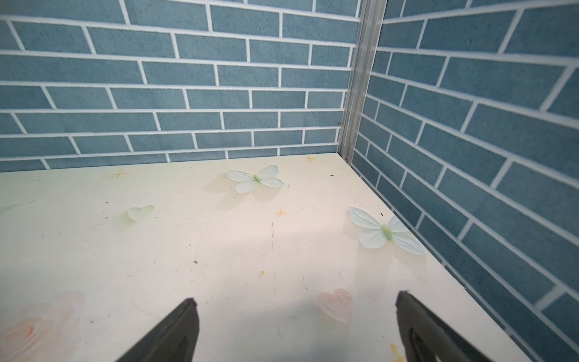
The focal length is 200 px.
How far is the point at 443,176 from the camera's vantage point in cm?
30.4

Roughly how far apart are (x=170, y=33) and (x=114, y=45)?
9.4cm

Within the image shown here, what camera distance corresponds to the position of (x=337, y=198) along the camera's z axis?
362 mm

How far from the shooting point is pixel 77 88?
14.33 inches

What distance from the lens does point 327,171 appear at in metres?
0.44

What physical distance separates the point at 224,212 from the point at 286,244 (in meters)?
0.11

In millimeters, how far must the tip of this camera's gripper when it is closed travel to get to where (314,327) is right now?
123

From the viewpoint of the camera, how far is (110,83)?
368mm

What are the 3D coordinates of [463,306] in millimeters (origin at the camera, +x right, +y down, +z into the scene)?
(188, 121, 222)

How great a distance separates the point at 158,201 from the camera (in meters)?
0.32

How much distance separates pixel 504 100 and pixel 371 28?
269mm

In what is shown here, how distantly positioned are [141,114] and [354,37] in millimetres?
440

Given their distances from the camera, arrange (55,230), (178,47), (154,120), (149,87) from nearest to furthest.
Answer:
(55,230) → (178,47) → (149,87) → (154,120)

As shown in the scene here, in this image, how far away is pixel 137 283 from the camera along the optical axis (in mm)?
212

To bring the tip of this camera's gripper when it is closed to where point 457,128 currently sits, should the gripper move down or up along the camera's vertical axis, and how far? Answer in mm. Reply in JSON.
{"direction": "up", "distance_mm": 127}

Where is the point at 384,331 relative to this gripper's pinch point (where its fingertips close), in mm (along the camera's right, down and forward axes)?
(88, 78, 98)

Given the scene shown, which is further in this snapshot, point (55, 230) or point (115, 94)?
point (115, 94)

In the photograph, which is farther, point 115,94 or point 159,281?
point 115,94

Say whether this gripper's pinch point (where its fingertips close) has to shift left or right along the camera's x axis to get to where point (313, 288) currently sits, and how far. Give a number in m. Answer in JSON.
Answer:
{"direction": "right", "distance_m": 0.024}

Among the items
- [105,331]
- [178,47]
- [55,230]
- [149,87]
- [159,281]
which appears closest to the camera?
[105,331]

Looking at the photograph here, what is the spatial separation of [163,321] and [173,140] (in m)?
0.43

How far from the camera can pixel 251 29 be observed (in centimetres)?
36.2

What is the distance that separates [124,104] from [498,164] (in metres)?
0.59

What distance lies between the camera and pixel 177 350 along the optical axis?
0.257 feet

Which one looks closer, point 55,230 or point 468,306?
point 468,306

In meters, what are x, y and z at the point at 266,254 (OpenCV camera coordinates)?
(-0.031, 0.078, 0.254)

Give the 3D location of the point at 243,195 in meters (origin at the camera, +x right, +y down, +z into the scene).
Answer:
(-0.083, 0.013, 0.350)
